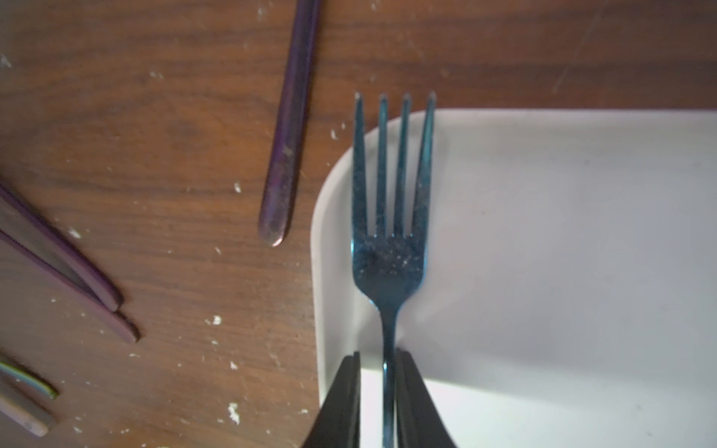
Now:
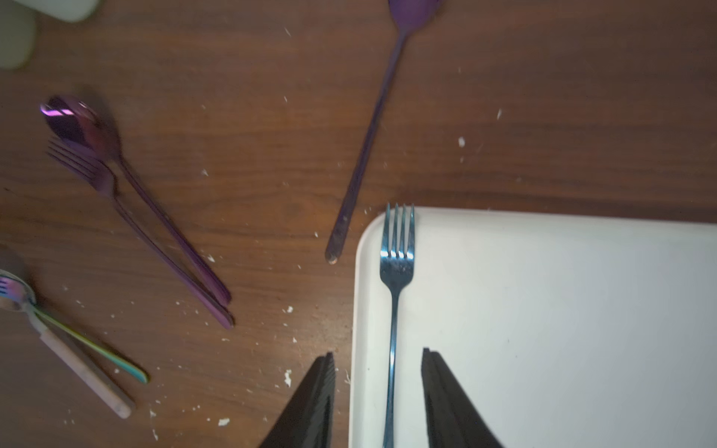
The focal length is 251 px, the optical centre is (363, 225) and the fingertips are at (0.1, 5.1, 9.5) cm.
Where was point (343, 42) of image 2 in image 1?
out of view
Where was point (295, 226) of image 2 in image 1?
[196, 171]
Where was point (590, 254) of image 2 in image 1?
out of view
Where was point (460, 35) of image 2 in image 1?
out of view
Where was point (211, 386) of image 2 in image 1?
[134, 410]
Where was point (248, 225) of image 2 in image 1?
[112, 171]
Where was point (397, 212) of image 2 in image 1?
[386, 137]
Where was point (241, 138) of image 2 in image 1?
out of view
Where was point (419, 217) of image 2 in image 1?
[443, 134]
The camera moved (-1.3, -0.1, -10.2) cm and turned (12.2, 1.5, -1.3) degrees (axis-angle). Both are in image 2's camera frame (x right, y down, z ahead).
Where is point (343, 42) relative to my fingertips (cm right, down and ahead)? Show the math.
Match in image 1: out of view, so can't triangulate
Depth ≈ 17.5 cm
Right of the camera ≈ -1.4 cm
Down from the camera ≈ -11.9 cm
From the fingertips = (right, down, depth) − fingertips = (-1.4, -11.9, 17.5) − (0.1, 5.1, 9.5) = (-1.5, -17.0, 8.0) cm
Between the fingers? no
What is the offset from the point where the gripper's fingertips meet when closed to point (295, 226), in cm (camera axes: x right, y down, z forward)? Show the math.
Match in image 1: (196, 171)
Lens distortion: small
Corrected for the turn = (196, 171) rotated by (-12.2, -1.5, 1.3) degrees = (191, 221)
Shift in x = 191 − 295 = -104 px
Pixels from centre = 191 − 363 = -172 px
Depth = (focal length × move right − pixels from centre × move ahead) / shift = (251 × (-1.3) − (-172) × (-10.2)) / (-104) = (-326.3 − 1754.4) / (-104) = -2080.7 / (-104) = 20.0 cm
Right of the camera = (x − centre x) × depth / focal length = (295 − 363) × 20.0 / 251 = -5.4 cm
Down from the camera = (y − centre y) × depth / focal length = (226 − 225) × 20.0 / 251 = 0.1 cm
From the fingertips = (right, down, depth) − fingertips = (-5.4, 0.1, 20.0) − (0.1, 5.1, 9.5) = (-5.5, -5.0, 10.5) cm
Between the fingers? no
